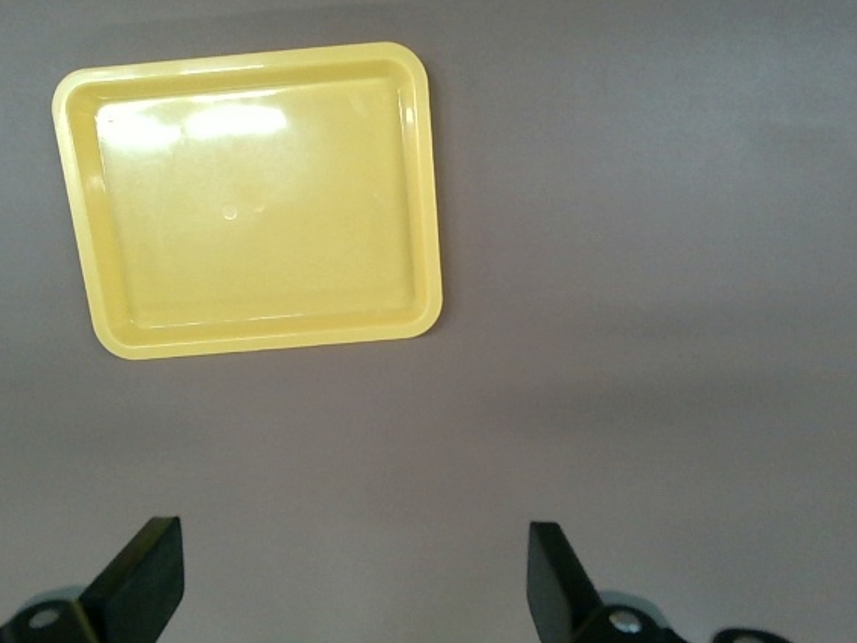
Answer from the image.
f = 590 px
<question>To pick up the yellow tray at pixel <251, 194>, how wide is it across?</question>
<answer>About 332mm</answer>
